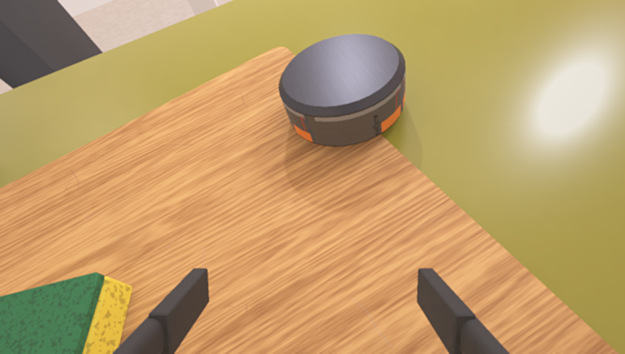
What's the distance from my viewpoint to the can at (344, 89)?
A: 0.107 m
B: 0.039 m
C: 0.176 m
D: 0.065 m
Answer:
C
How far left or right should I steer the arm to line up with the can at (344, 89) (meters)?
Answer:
right by 0.018 m
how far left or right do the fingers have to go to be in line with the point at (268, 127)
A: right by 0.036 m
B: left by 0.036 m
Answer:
B
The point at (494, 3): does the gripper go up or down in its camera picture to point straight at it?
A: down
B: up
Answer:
B
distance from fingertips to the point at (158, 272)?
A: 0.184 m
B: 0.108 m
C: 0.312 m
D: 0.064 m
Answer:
B
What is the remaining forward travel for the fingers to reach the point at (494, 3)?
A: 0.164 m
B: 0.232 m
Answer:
A
